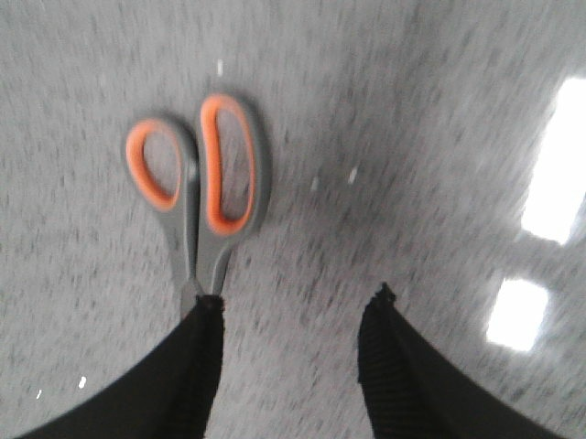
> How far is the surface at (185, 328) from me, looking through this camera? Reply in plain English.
The surface at (185, 328) sits 9.3 cm from the camera.
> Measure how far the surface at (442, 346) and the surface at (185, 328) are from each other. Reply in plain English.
In the real scene, the surface at (442, 346) and the surface at (185, 328) are separated by 13.7 cm, point to point.
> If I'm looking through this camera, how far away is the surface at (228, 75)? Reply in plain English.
The surface at (228, 75) lies at roughly 21.6 cm from the camera.
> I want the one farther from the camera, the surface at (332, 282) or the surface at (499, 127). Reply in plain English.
From the camera's viewpoint, the farther of the surface at (332, 282) and the surface at (499, 127) is the surface at (332, 282).
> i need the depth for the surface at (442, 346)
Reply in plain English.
Seen from the camera, the surface at (442, 346) lies at a depth of 19.4 cm.
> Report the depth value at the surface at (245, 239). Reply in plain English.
As far as I can tell, the surface at (245, 239) is 21.6 cm from the camera.
